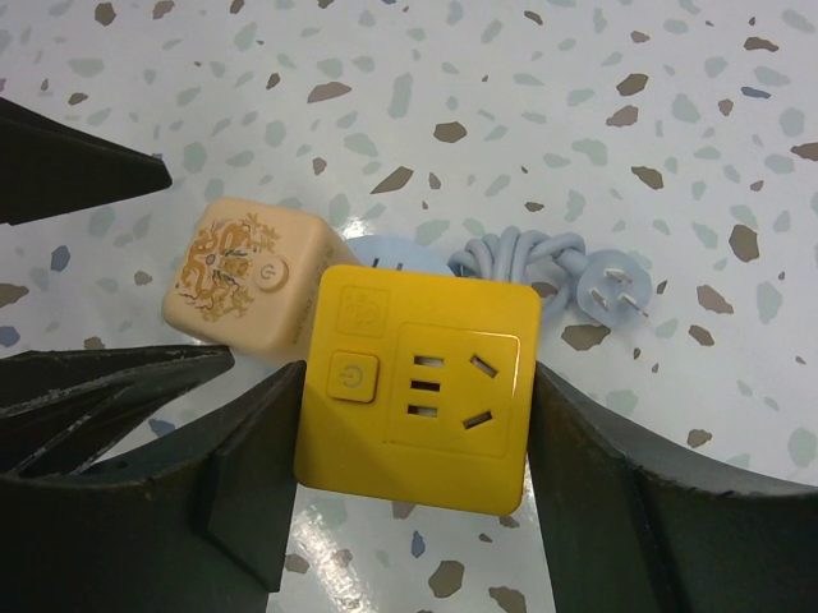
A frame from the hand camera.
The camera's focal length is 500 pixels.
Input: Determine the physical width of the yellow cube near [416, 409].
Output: 0.057 m.
